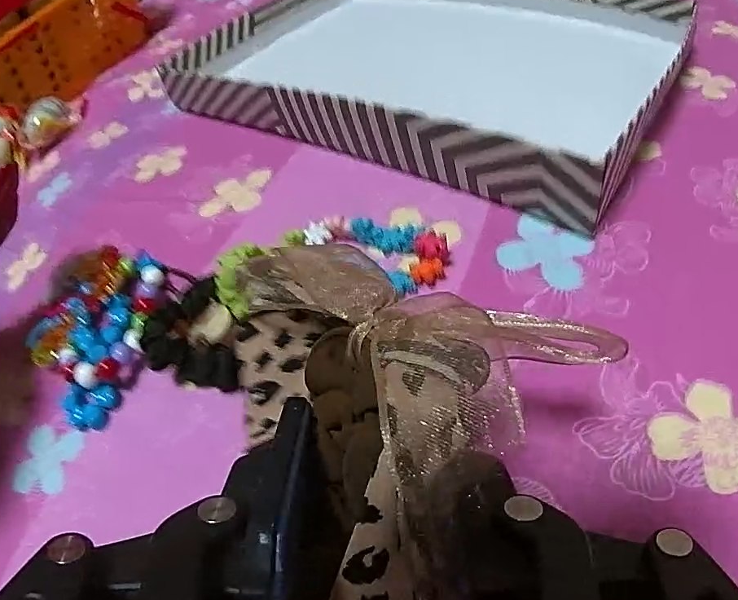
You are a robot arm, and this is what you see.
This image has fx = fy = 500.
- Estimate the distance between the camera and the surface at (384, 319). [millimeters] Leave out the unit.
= 118
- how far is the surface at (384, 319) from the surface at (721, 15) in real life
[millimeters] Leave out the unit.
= 435
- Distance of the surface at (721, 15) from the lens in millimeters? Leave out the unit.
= 305
